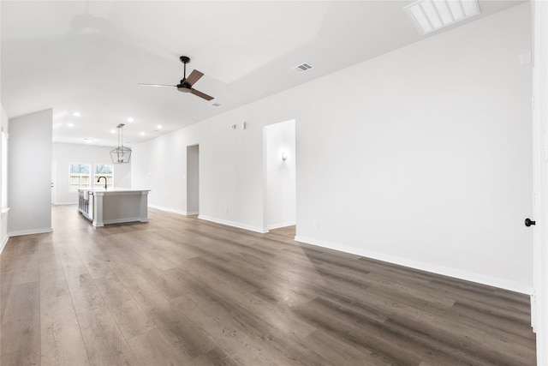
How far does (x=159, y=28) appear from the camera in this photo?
273cm

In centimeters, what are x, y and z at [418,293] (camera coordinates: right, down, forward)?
(143, 109, 243)

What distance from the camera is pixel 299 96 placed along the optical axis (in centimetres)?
444

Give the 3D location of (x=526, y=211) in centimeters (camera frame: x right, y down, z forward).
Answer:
(250, 28, 244)

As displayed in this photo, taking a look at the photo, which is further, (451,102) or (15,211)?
(15,211)

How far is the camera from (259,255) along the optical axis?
371cm

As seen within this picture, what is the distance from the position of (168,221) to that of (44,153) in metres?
2.98

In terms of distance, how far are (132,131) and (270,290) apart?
8.13 m

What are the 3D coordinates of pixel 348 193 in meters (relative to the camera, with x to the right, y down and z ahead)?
(1.15, 0.16, 3.76)

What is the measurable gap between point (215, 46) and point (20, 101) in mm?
3724

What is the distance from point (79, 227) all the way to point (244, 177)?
4151mm

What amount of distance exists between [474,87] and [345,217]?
2224mm

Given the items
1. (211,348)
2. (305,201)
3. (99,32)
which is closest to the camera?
(211,348)

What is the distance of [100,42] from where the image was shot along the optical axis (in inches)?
117

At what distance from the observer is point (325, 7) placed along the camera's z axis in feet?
8.05

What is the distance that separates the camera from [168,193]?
8.84m

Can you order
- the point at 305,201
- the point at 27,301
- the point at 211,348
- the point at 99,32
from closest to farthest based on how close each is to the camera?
the point at 211,348 < the point at 27,301 < the point at 99,32 < the point at 305,201

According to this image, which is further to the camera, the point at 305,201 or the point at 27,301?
the point at 305,201

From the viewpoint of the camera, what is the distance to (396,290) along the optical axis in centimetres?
251

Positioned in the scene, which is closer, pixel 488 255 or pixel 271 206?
pixel 488 255

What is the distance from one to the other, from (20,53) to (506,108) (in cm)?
527

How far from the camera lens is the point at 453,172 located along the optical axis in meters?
2.84

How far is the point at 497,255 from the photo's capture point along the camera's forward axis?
259 cm
